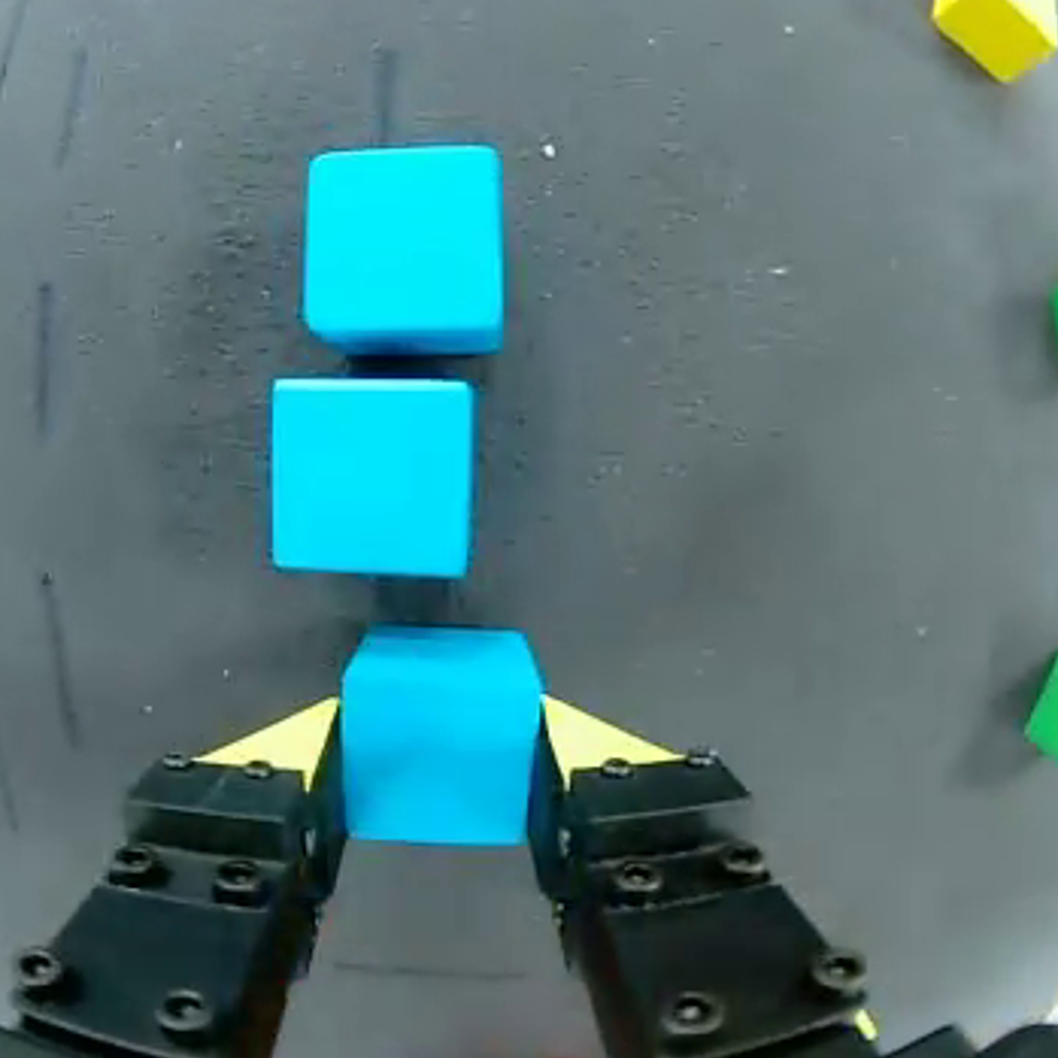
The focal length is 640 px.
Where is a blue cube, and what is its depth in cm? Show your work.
Position in the image: (401, 222)
Endpoints: (307, 250), (501, 250)
Span in pixels = 501 − 307 = 194 px
Actual span ≈ 3.0 cm
Depth = focal length × actual span / span in pixels = 640 × 3.0 / 194 = 9.9 cm
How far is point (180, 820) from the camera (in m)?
0.07
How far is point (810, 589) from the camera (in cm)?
11.9
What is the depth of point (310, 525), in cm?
9.6
